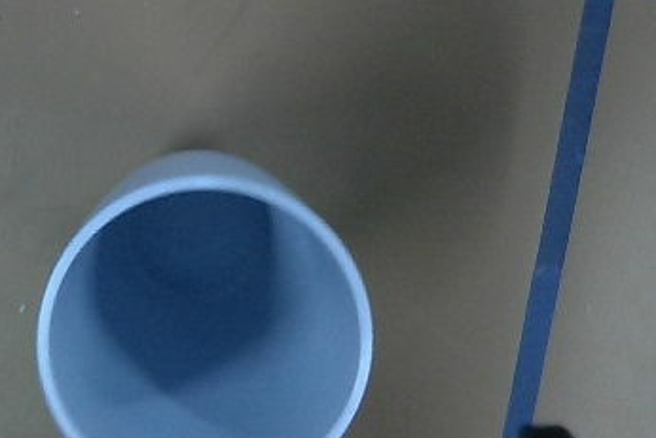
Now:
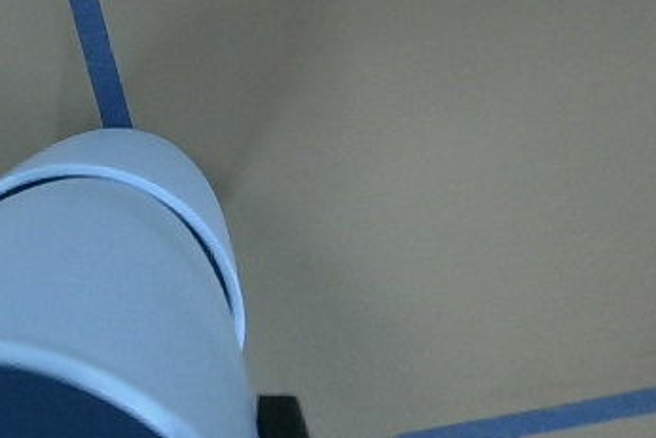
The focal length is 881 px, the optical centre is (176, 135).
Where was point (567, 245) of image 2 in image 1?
out of view
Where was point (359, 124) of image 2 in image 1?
out of view
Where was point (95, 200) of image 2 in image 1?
out of view
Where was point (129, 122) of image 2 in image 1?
out of view
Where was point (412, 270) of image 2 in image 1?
out of view
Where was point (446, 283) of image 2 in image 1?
out of view
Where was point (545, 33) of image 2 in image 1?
out of view
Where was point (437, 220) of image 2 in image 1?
out of view
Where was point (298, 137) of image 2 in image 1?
out of view
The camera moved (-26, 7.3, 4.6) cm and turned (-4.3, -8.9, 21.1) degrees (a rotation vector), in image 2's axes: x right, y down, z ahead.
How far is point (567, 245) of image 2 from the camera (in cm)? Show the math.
Same point in image 1: out of view, so can't triangulate
Depth: about 29.8 cm
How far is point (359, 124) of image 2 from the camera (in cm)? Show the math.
Same point in image 1: out of view, so can't triangulate
Depth: about 29.5 cm
